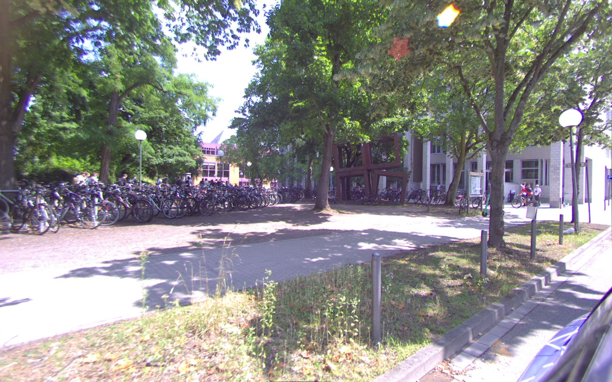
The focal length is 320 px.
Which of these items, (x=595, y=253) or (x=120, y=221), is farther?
(x=120, y=221)

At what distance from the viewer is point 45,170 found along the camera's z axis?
84.9 feet

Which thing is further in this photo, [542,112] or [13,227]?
[542,112]

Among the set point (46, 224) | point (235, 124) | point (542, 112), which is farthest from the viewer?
point (235, 124)

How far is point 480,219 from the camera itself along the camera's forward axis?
44.1 ft

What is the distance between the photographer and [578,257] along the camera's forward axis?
696 cm

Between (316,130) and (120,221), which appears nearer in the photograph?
(120,221)

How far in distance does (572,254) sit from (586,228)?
21.3ft

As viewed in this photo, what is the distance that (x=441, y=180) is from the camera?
140 feet

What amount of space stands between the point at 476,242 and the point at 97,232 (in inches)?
361

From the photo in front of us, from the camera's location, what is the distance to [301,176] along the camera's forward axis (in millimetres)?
54357

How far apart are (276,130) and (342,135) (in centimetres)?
1297

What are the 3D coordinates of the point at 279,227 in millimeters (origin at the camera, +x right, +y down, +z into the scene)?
(-693, 1183, 9587)

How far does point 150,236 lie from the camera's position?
7470mm

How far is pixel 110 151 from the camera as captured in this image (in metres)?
23.0

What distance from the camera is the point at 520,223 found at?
1252 centimetres

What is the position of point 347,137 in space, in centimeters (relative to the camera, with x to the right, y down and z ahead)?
(202, -210, 1389)

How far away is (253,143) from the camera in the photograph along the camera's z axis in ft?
97.4

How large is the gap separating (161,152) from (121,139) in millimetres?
9193

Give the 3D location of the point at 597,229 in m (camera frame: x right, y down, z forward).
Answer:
(10.21, 1.41, 10.93)

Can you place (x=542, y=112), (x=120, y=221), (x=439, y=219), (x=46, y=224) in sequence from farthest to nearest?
1. (x=542, y=112)
2. (x=439, y=219)
3. (x=120, y=221)
4. (x=46, y=224)

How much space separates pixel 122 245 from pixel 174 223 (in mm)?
3128

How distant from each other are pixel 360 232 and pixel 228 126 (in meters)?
23.1
